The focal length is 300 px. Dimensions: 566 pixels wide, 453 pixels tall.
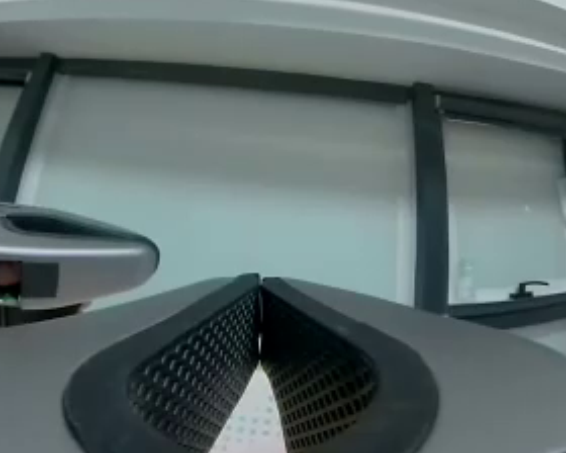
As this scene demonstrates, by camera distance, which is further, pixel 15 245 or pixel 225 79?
pixel 225 79

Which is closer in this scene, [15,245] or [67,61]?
[15,245]

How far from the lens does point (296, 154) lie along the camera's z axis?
1.097 metres

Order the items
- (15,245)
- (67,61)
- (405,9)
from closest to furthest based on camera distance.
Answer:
1. (15,245)
2. (405,9)
3. (67,61)

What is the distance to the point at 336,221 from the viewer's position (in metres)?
1.104

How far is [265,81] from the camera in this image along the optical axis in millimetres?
1060

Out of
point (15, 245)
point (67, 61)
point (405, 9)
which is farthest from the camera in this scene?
point (67, 61)

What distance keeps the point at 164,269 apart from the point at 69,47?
95.4 centimetres

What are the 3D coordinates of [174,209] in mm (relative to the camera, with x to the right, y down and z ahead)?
(-379, -49, 1055)

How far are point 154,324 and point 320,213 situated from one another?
1.038m

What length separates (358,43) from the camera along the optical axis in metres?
0.842

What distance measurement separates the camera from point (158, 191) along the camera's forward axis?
105.2cm

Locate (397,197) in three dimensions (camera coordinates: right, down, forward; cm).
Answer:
(42.7, -9.5, 112.8)

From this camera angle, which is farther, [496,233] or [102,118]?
[496,233]

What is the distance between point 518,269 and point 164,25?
1.647 m

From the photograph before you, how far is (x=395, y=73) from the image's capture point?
100.5 centimetres

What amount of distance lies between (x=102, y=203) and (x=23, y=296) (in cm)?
105.2

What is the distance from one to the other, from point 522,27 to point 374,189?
90.5 centimetres

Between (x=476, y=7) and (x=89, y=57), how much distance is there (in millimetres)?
1569

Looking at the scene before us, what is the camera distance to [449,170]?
3.778 feet

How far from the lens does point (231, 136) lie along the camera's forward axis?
1.077 m

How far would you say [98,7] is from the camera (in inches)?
29.21

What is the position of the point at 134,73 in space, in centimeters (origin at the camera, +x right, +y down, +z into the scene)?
(-59.8, -57.6, 102.0)
